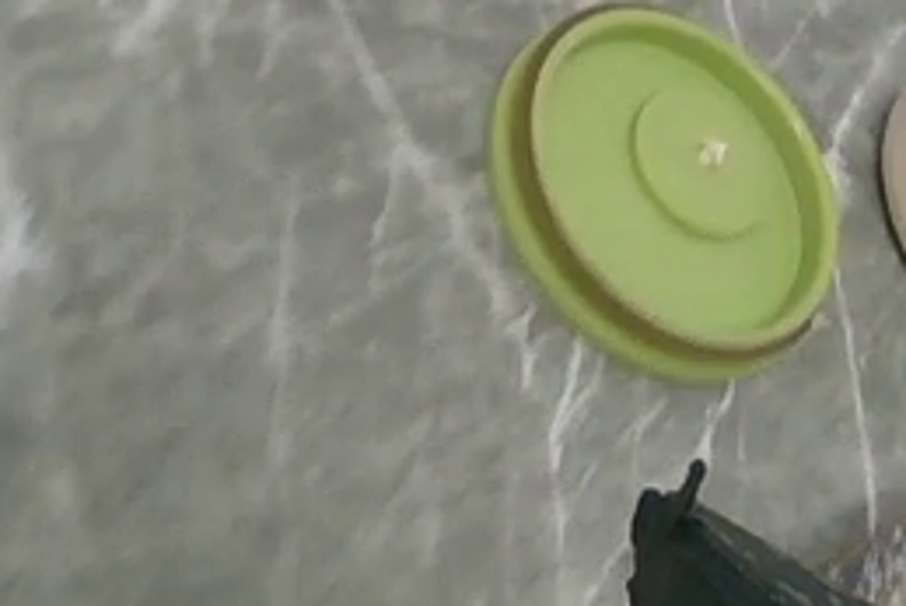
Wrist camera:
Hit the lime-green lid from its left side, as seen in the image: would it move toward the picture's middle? no
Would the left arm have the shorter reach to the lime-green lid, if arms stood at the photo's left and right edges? no
